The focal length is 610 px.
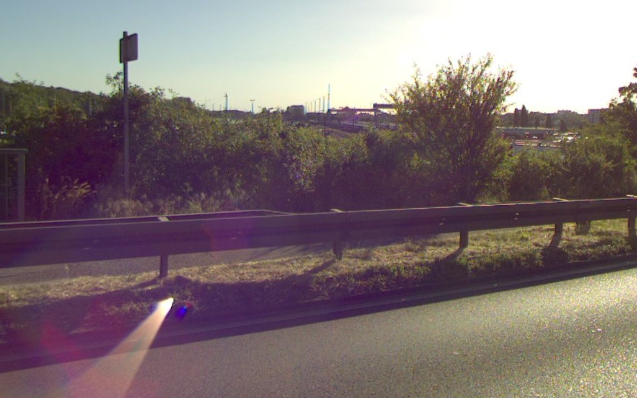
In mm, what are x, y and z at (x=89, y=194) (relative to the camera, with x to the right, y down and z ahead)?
(-3235, -67, 8694)

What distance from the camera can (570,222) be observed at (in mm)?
9863

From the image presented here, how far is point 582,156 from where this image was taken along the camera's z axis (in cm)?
1649

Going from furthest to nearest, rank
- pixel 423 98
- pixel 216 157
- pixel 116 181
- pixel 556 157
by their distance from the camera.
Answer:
pixel 556 157, pixel 423 98, pixel 216 157, pixel 116 181

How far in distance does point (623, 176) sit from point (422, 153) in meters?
7.20

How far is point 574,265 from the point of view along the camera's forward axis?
758 cm

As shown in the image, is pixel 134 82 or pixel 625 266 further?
pixel 134 82

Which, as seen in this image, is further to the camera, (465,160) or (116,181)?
(465,160)

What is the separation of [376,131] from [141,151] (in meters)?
5.07

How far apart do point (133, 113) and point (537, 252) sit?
6.18 metres

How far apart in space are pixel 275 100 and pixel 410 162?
3149mm

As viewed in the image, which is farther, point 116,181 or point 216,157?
point 216,157

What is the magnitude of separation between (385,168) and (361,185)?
549 mm

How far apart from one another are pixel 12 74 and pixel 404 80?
7.51 meters

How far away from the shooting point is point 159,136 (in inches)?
403

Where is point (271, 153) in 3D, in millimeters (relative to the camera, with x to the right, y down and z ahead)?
(-775, -722, 10008)

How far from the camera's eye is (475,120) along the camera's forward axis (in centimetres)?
1295

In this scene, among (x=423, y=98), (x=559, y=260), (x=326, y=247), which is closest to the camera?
(x=326, y=247)

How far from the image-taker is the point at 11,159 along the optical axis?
840cm

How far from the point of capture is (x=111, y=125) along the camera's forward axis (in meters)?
9.59

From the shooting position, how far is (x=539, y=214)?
8285mm

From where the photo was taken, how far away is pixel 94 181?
8.60m

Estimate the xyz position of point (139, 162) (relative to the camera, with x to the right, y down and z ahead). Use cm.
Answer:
(-268, -53, 915)
